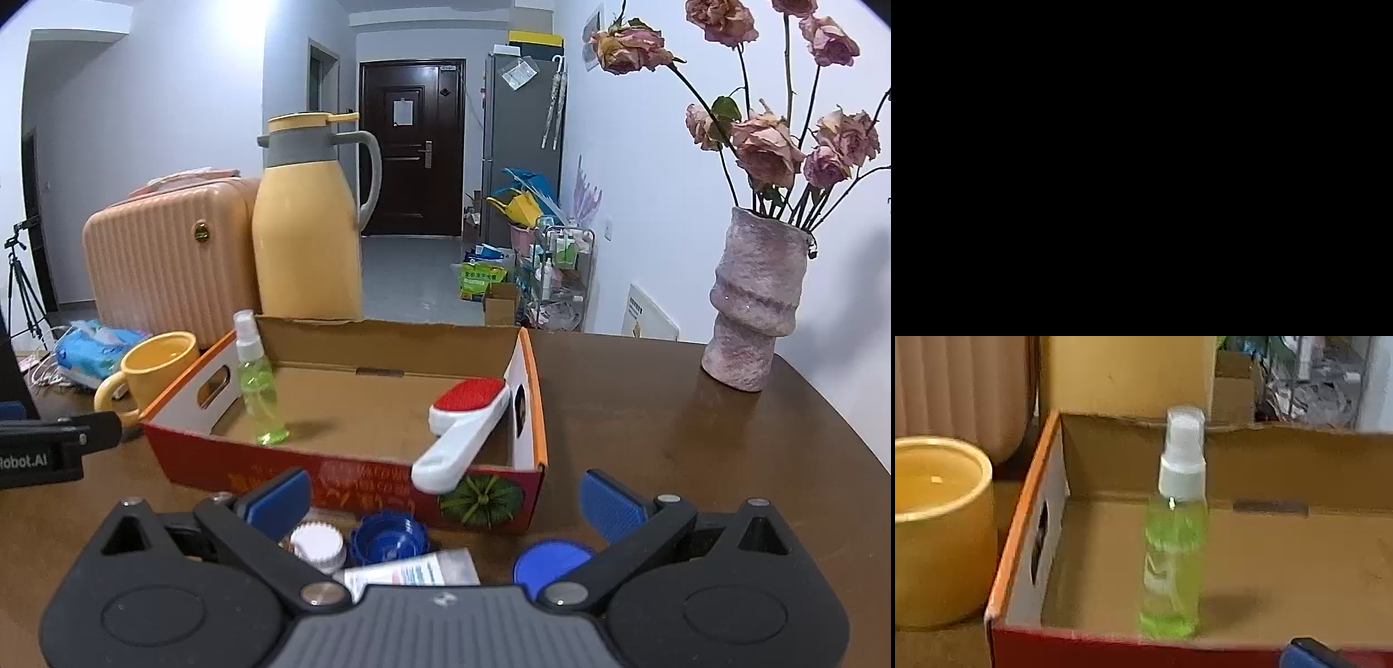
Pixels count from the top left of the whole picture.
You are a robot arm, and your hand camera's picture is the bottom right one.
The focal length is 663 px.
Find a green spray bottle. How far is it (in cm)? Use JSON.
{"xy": [1174, 538], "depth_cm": 32.5}
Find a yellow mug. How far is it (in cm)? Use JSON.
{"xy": [906, 533], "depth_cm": 33.0}
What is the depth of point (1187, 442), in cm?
30.6
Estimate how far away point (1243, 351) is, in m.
2.534
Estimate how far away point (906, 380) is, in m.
0.467
